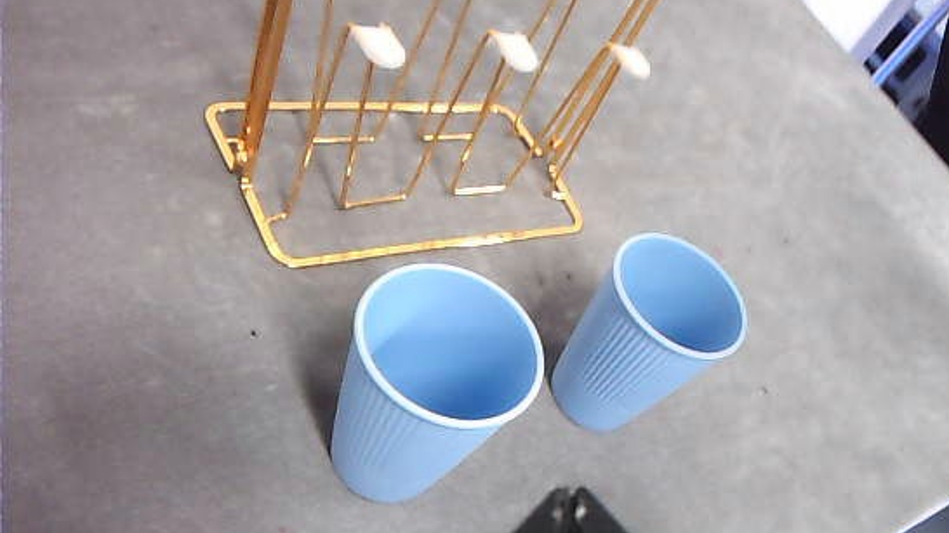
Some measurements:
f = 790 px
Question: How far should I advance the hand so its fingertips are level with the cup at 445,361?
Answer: approximately 25.6 centimeters

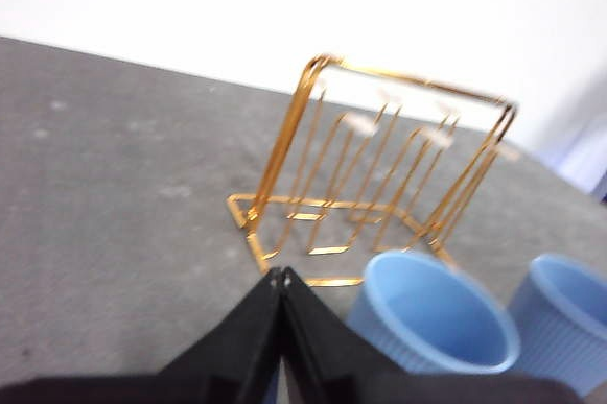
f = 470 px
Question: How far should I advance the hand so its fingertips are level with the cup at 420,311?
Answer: approximately 13.5 centimeters

